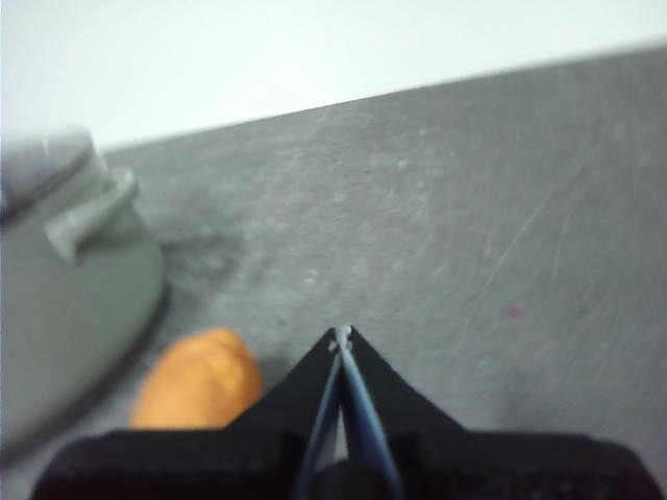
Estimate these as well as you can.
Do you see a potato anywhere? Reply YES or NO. YES.
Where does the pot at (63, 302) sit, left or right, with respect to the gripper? For the pot at (63, 302), it's left.
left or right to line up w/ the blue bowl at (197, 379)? This photo doesn't show any blue bowl.
